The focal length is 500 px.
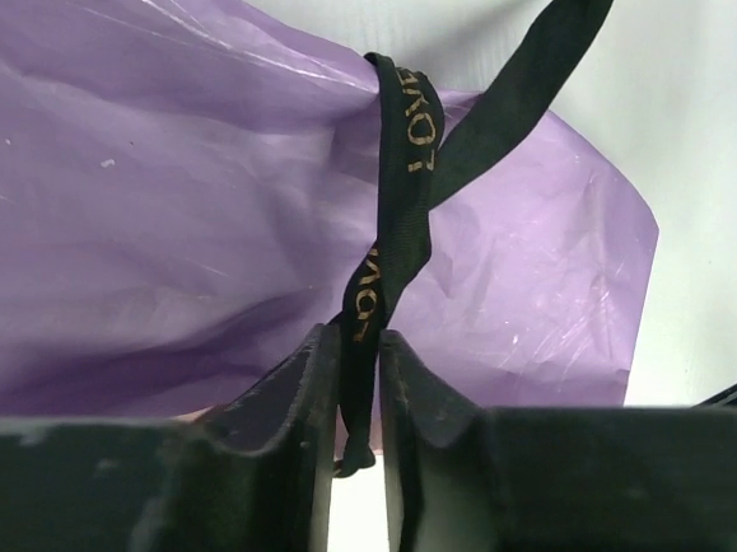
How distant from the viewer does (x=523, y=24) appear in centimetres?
22.5

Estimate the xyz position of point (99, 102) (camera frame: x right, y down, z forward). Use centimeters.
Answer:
(-7.2, -4.7, 13.3)

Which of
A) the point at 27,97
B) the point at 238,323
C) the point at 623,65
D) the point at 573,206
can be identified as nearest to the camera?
the point at 27,97

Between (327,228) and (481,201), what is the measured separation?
0.062 metres

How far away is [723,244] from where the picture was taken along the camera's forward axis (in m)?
0.340

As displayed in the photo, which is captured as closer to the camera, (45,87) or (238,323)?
(45,87)

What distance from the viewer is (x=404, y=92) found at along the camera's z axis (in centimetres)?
14.2

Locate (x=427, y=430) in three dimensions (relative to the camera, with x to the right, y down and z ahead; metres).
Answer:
(0.008, 0.022, 0.070)

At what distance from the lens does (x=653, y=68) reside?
26.2 centimetres

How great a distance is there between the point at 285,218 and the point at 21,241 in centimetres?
7.3

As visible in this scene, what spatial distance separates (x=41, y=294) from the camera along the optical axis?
121 mm

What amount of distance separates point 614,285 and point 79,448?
23.6cm

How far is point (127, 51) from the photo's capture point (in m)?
0.124

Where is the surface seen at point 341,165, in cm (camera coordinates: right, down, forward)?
(-0.9, -3.8, 17.4)

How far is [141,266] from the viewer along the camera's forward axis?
5.27 inches

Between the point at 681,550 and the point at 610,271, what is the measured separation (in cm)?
21.8

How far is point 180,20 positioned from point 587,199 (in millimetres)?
173

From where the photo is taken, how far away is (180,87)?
136 mm

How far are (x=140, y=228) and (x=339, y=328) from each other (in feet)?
0.201

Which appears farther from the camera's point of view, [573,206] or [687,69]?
[687,69]

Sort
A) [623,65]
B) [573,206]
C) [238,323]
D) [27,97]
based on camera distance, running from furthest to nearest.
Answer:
[623,65] → [573,206] → [238,323] → [27,97]

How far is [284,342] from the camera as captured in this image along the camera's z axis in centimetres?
17.8

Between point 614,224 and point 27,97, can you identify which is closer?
point 27,97
